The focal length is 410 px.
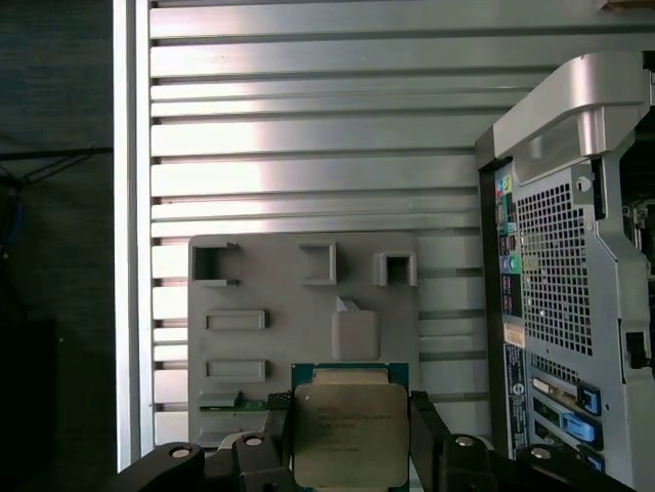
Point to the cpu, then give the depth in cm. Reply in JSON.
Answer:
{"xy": [343, 436], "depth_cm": 15.0}

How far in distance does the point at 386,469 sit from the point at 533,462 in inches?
2.43

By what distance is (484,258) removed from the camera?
375 millimetres

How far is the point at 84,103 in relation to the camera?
126.8cm

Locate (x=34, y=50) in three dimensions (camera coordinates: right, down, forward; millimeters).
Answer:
(-929, -636, 1281)

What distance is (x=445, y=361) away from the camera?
389 millimetres

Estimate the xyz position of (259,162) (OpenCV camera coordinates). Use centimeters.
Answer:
(-6.5, -8.6, 39.7)

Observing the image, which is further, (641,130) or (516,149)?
(641,130)

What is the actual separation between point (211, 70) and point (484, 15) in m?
0.279

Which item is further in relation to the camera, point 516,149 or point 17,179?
point 17,179

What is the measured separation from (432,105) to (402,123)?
1.38 inches

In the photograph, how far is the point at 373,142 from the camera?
39.8 cm

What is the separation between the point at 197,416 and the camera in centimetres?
37.9

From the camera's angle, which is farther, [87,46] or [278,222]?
[87,46]

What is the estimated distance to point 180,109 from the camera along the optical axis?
401mm

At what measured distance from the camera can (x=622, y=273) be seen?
0.221 meters

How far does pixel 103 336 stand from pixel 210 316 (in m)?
1.027

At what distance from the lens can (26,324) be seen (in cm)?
112.7
